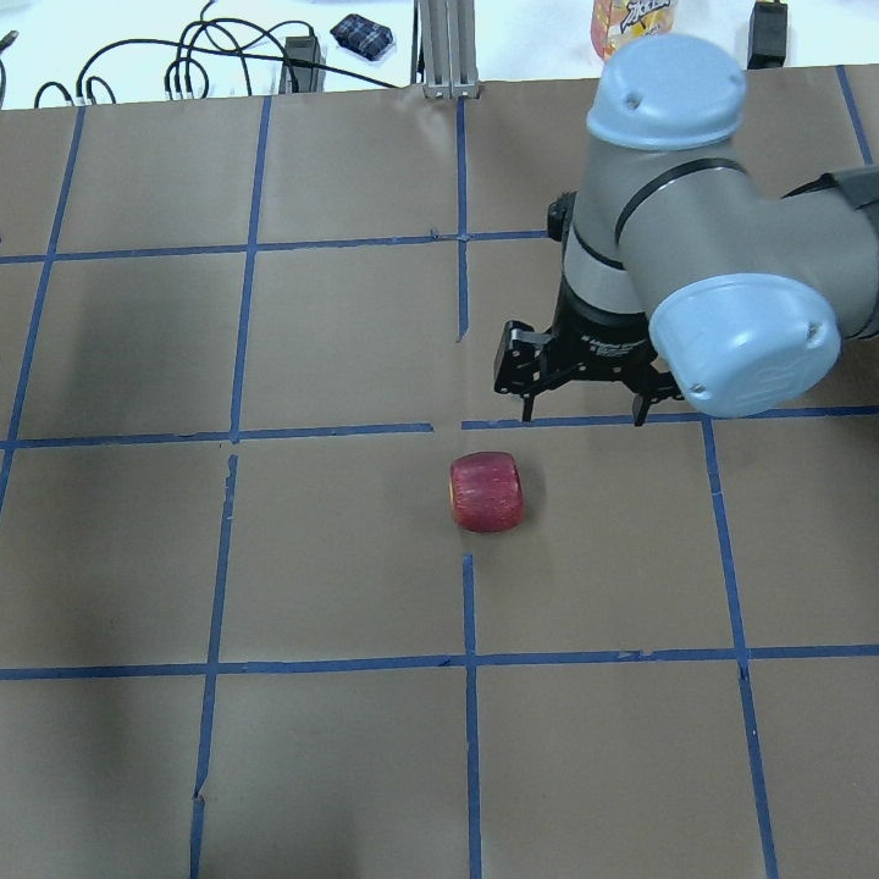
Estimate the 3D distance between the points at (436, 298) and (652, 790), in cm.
54.0
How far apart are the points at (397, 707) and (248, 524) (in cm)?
23.4
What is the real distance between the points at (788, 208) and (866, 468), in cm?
51.7
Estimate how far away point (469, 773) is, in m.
0.74
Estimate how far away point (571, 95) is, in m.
1.06
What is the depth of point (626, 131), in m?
0.43
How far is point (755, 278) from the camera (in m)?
0.38
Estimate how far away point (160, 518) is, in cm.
86.1
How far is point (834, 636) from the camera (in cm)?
77.4
